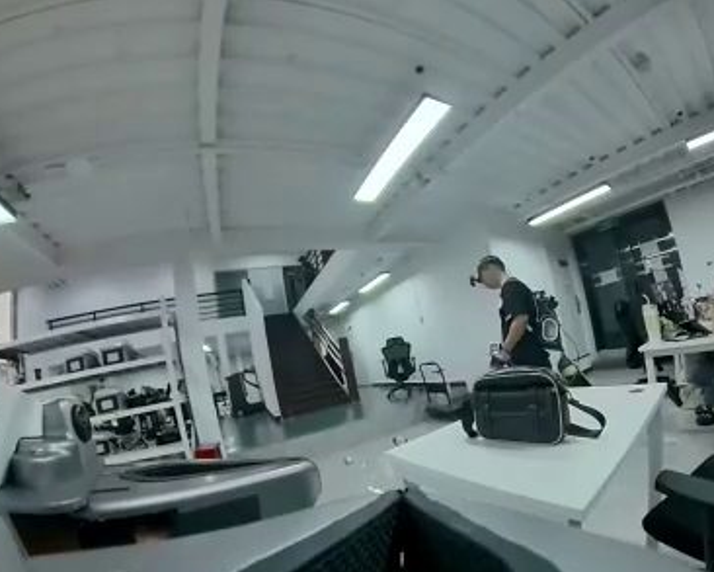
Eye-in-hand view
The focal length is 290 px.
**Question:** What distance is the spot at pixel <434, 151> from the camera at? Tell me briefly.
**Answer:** The spot at pixel <434, 151> is at a depth of 275.5 cm.

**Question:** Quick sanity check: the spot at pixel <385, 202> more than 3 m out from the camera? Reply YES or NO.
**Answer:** YES

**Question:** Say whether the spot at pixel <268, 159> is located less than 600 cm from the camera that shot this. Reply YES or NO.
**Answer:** YES

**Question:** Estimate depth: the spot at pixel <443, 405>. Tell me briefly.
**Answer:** The spot at pixel <443, 405> is at a depth of 357.3 cm.

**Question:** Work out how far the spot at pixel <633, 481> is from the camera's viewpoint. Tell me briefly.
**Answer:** The depth of the spot at pixel <633, 481> is 103.4 cm.

